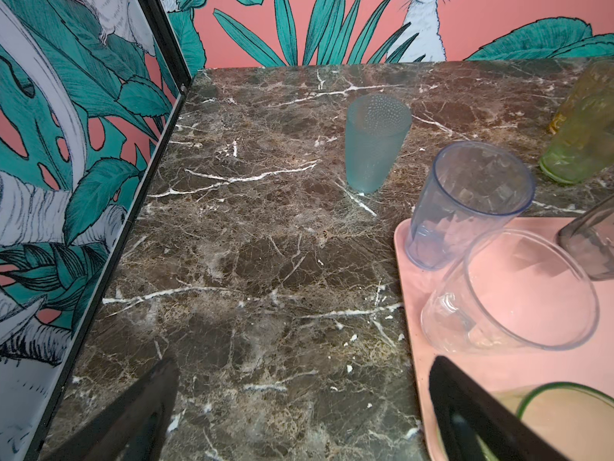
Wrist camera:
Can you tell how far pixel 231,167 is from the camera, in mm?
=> 441
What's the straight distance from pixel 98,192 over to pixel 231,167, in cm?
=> 20.7
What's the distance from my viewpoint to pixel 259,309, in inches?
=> 12.9
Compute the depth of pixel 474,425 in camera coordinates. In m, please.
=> 0.075
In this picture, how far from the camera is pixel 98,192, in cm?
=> 39.5
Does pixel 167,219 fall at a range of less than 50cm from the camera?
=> yes
